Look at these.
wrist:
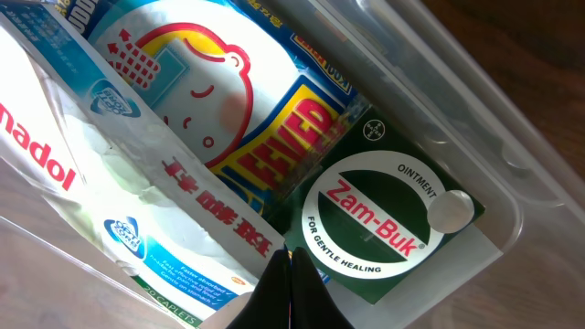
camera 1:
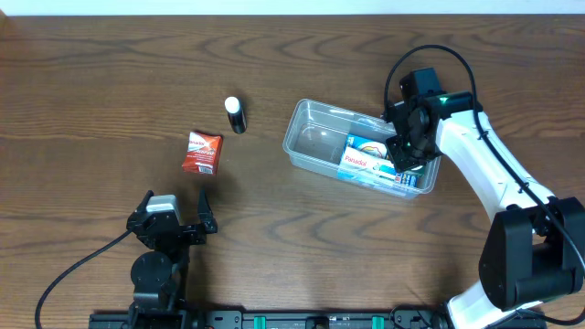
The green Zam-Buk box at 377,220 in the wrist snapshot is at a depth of 11.6 cm.
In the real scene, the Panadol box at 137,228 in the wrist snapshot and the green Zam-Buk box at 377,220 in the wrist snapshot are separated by 8.5 cm, point to point.
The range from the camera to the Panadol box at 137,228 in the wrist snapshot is 8.8 cm.
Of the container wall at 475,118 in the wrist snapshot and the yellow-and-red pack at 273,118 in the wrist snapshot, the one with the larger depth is the container wall.
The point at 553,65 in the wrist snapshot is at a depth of 14.3 cm.
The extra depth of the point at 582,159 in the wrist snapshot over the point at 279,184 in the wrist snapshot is 2.6 cm.
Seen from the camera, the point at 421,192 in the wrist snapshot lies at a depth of 11.2 cm.
